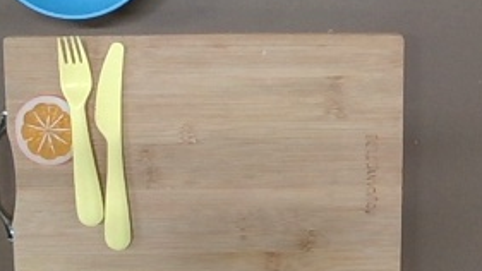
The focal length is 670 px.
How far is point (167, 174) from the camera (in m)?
0.556
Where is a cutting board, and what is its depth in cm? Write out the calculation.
Pixel: (263, 139)
Endpoints: (16, 173), (400, 173)
Size in pixels = 400 - 16 = 384 px
True size ≈ 32.2 cm
Depth = focal length × true size / size in pixels = 670 × 32.2 / 384 = 56.2 cm
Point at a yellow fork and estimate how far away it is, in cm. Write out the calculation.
Pixel: (76, 79)
Endpoints: (70, 36), (94, 225)
Size in pixels = √((94 - 70)² + (225 - 36)²) = 191 px
True size ≈ 15.8 cm
Depth = focal length × true size / size in pixels = 670 × 15.8 / 191 = 55.4 cm
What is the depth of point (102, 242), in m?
0.562
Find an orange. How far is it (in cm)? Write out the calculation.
Pixel: (42, 127)
Endpoints: (42, 96), (42, 163)
Size in pixels = 163 - 96 = 67 px
True size ≈ 5.6 cm
Depth = focal length × true size / size in pixels = 670 × 5.6 / 67 = 56.0 cm
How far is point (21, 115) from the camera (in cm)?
54.9
